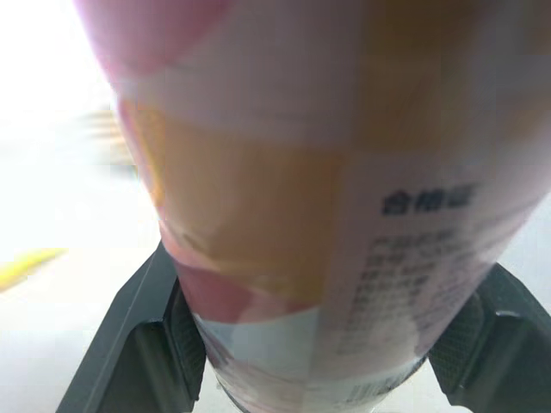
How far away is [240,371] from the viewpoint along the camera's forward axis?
0.206ft

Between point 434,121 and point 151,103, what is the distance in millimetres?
35

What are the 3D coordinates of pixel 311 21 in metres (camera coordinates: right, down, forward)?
(0.003, -0.018, 0.033)

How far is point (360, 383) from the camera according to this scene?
6.1 cm

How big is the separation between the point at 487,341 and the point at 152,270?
0.210 ft

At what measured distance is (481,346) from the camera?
6.1 cm

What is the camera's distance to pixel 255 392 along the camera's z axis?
0.07m

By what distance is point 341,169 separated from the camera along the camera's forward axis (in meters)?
0.04

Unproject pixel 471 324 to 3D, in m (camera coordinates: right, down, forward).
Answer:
(0.036, 0.022, 0.061)

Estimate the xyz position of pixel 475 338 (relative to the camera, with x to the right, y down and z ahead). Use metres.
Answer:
(0.036, 0.024, 0.060)

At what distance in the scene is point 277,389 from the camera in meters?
0.06

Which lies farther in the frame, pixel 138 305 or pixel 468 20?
pixel 138 305

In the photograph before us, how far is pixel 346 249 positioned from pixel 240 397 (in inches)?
1.94

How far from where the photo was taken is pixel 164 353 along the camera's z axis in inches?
2.44

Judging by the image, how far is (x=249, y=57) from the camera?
1.39 inches

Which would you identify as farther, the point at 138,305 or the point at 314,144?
the point at 138,305

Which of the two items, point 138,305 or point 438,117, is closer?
point 438,117

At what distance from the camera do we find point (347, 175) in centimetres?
4.0
